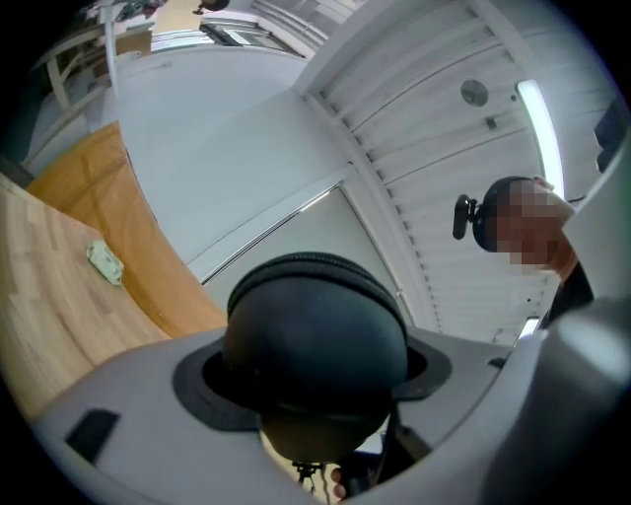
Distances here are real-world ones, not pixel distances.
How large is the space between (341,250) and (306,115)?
57.19 inches

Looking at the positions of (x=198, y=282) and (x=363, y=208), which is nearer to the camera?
(x=198, y=282)

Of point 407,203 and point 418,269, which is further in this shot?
point 418,269

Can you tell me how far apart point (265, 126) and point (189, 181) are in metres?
0.745

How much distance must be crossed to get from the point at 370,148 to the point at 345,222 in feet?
3.020

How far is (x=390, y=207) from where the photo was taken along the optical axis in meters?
1.645

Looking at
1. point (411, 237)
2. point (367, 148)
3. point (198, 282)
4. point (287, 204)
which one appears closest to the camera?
point (198, 282)

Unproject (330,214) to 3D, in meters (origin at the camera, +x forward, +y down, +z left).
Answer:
(1.431, -0.361, -0.145)

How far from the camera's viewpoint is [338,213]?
4.934 feet

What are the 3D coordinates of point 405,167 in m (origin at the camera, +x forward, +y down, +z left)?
(1.338, -0.910, -0.969)

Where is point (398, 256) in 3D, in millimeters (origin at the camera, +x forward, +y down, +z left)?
(1851, 78, -1115)

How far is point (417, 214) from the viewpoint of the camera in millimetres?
1591

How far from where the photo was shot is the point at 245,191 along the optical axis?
79.3 cm

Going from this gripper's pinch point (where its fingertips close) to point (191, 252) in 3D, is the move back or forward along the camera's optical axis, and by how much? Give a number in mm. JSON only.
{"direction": "forward", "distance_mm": 476}

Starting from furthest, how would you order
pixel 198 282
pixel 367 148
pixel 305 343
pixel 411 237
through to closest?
pixel 411 237 > pixel 367 148 > pixel 198 282 > pixel 305 343

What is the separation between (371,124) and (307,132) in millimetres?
717

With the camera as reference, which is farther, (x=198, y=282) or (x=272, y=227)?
(x=272, y=227)

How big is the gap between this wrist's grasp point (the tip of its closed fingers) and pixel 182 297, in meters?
0.722

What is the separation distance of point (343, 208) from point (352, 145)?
718 millimetres

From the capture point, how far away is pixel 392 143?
1.258 metres

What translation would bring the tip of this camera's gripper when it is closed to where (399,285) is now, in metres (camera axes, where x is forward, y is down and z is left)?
(1.903, 0.460, -1.239)

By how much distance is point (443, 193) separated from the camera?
1.247 metres

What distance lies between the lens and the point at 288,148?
1.032m

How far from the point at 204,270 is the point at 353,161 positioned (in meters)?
1.683

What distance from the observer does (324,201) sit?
140.9cm

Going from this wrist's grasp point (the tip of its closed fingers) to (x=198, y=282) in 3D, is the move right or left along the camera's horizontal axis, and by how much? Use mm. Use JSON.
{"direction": "left", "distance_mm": 537}

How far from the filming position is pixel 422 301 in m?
2.066
